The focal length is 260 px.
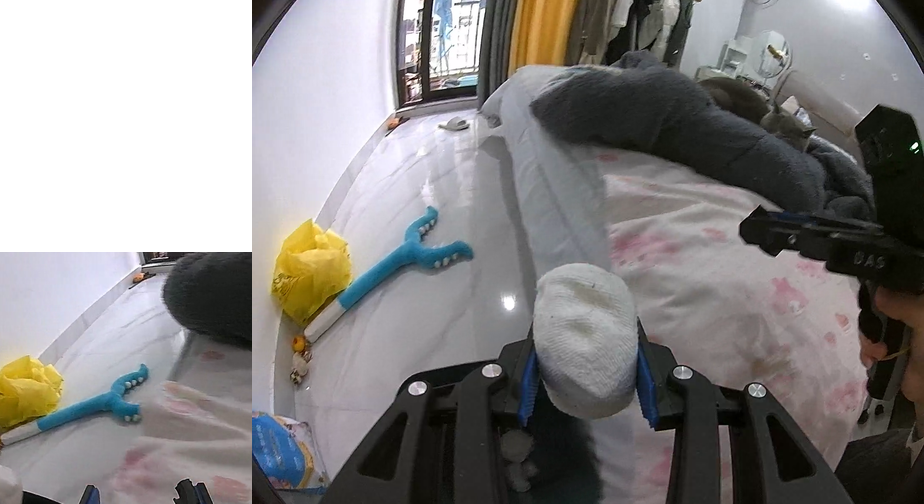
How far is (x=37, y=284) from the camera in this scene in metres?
1.195

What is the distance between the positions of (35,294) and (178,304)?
42.29 inches

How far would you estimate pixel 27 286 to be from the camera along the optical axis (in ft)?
3.760

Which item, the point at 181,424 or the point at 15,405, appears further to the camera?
the point at 15,405

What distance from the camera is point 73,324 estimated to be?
145.4cm

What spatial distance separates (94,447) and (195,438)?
659 mm

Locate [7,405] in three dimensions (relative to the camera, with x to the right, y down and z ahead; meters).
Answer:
(-0.447, 0.088, 0.917)

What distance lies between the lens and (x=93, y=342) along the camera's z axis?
4.542 feet

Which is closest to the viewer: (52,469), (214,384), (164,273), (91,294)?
(214,384)

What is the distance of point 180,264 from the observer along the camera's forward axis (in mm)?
282

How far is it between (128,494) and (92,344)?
4.016 feet

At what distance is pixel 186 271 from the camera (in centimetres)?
26.8

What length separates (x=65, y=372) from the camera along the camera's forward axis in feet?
4.049

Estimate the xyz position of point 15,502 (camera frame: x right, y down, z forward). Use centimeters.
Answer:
(-8.7, 9.2, 17.3)

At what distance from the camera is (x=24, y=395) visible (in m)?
0.920

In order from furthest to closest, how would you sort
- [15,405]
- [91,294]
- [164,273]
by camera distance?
[164,273] > [91,294] > [15,405]

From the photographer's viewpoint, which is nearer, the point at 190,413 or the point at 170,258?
the point at 190,413

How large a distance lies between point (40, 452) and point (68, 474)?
0.558 feet

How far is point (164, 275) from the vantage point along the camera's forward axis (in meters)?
2.012

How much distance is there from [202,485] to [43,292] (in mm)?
1319

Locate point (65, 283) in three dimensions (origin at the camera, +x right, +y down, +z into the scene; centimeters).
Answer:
(-33.8, -53.5, 137.3)

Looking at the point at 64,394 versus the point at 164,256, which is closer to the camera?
the point at 64,394

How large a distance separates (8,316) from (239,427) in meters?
1.118
